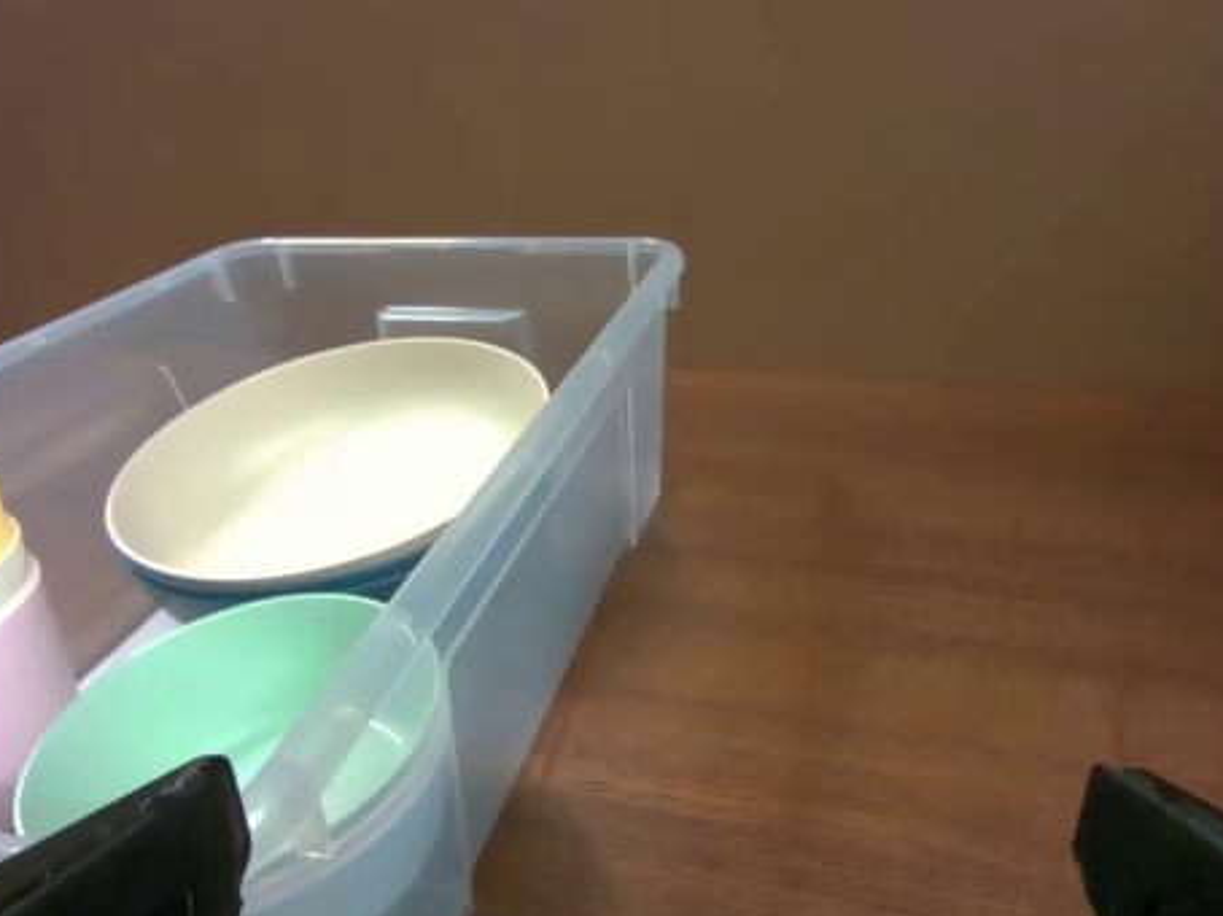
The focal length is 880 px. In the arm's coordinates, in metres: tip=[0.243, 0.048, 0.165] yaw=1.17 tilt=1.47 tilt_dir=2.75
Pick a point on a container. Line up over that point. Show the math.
Container: at (41, 408)
Going straight down, the gripper lands: below the image
Offset right in the image ~ -0.286 m
Offset up in the image ~ 0.275 m
Image right, in the arm's axes = (cos(yaw), sin(yaw)) = (cos(1.17), sin(1.17)) = (0.390, 0.921)
Image up, in the arm's axes = (-sin(yaw), cos(yaw)) = (-0.921, 0.390)
Move = offset right * image right + offset up * image up = -0.286 * (0.390, 0.921) + 0.275 * (-0.921, 0.390) = (-0.365, -0.156) m
Target = tip + move = (0.243, 0.048) + (-0.365, -0.156) = (-0.122, -0.108) m
Distance to move = sqrt((-0.365)**2 + (-0.156)**2) = 0.397 m
Lined up before the move (within 0.02 m)? 0.397 >= 0.02, so no
